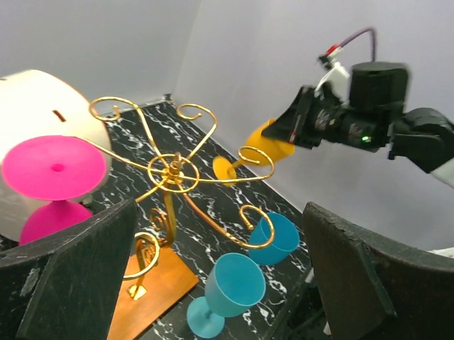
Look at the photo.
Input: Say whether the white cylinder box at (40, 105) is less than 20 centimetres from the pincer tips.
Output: no
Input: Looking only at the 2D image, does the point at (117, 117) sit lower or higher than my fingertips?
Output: higher
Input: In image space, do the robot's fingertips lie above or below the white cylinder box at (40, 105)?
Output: below
